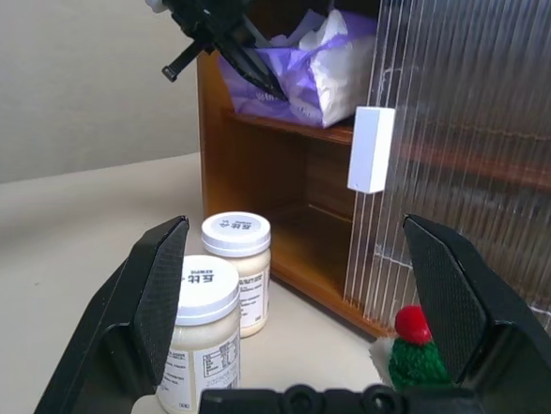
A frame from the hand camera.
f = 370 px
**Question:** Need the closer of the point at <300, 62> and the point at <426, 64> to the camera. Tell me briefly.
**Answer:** I'd say the point at <426, 64>.

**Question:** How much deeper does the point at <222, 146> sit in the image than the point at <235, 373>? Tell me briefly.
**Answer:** It's 16.7cm farther away.

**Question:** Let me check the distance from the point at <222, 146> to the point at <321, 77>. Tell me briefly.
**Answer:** Around 16.5cm.

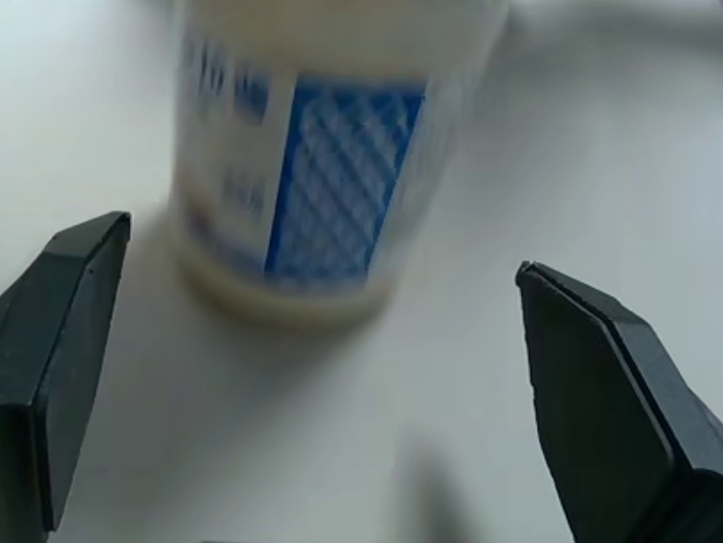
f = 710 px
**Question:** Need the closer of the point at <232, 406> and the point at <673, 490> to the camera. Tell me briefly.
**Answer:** I'd say the point at <673, 490>.

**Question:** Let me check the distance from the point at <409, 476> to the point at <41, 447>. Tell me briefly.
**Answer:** Around 8.1cm.

